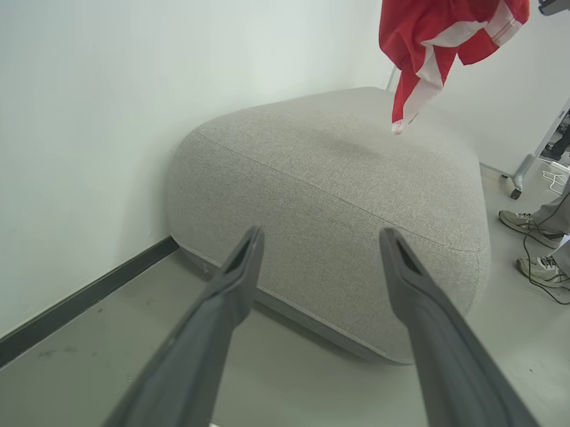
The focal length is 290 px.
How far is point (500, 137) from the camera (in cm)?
178.6
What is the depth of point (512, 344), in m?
0.729
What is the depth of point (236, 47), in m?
0.554
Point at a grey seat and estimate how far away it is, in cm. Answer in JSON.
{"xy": [332, 177], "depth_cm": 43.9}
